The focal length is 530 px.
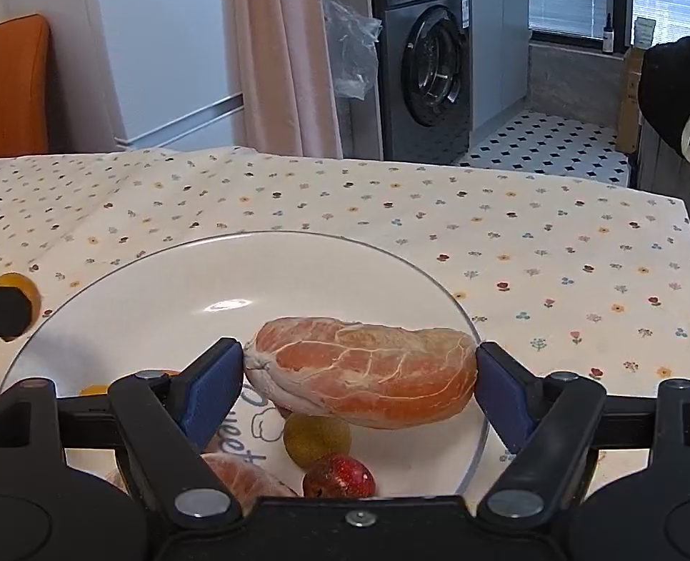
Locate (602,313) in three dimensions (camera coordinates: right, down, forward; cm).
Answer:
(13.6, 2.0, 26.0)

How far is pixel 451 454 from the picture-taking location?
0.169 m

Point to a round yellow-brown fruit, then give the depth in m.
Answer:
(316, 437), 0.180 m

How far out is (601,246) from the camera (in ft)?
1.021

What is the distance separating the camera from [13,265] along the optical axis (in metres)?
0.350

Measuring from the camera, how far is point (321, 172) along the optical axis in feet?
1.407

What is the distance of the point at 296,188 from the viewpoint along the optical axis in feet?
1.345

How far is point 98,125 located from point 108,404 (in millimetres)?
1076

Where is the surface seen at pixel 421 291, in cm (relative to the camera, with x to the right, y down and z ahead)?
(3.4, 0.5, 23.8)

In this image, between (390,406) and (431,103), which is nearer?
(390,406)

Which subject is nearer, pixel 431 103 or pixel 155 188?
pixel 155 188

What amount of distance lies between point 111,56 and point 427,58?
113.1 cm

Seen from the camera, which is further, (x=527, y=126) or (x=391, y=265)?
(x=527, y=126)

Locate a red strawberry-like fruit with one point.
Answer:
(338, 474)

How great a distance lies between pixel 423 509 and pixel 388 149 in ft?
5.573

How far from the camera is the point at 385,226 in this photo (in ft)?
1.170

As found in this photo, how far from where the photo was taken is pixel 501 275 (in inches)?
11.70

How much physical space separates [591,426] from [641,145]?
111.3 cm

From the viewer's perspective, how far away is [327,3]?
127.3cm
